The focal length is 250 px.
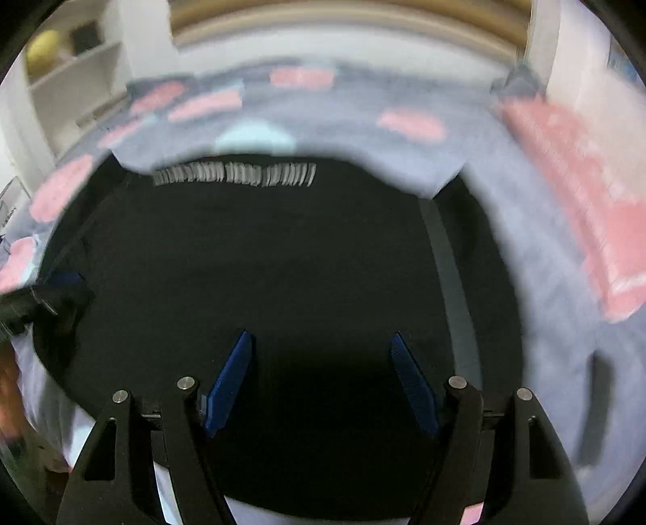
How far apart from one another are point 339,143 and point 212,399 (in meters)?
0.41

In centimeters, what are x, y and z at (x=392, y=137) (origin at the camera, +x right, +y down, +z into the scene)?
(12.9, -24.1, 39.3)

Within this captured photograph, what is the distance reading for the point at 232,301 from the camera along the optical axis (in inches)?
5.01

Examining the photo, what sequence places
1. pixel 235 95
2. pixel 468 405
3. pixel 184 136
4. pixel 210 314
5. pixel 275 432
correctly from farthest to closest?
pixel 235 95 > pixel 184 136 > pixel 210 314 > pixel 275 432 > pixel 468 405

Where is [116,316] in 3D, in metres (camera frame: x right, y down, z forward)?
(-0.139, 0.032, 0.123)

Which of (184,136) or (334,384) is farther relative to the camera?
(184,136)

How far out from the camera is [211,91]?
23.48 inches

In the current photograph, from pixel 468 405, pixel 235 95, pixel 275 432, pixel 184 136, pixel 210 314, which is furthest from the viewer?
pixel 235 95

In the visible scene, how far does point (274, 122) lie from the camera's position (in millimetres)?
434

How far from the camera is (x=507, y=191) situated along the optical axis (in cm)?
31.7

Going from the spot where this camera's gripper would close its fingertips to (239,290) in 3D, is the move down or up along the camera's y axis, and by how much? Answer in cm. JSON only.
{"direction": "up", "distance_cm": 2.5}

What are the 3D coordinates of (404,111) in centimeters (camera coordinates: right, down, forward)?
(19.7, -37.5, 47.5)

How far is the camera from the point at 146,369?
107 millimetres

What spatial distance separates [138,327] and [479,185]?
451 mm

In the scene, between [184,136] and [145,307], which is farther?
[184,136]

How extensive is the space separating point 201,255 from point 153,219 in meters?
0.07

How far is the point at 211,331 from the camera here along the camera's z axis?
11.8cm

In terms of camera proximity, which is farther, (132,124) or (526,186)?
(132,124)

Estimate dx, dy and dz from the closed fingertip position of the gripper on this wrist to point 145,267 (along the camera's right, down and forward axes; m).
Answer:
(-0.125, -0.038, 0.013)

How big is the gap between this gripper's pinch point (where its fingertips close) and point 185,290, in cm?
8.6

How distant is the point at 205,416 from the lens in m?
0.06

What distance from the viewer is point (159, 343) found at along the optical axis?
0.379 ft

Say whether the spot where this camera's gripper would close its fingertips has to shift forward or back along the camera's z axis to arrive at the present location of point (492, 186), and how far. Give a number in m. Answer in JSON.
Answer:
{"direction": "forward", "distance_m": 0.192}

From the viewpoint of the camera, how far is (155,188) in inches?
7.04

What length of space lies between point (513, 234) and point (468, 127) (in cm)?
36.1

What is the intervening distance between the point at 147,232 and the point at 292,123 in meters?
0.38

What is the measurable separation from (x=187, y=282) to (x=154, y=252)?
0.05 metres
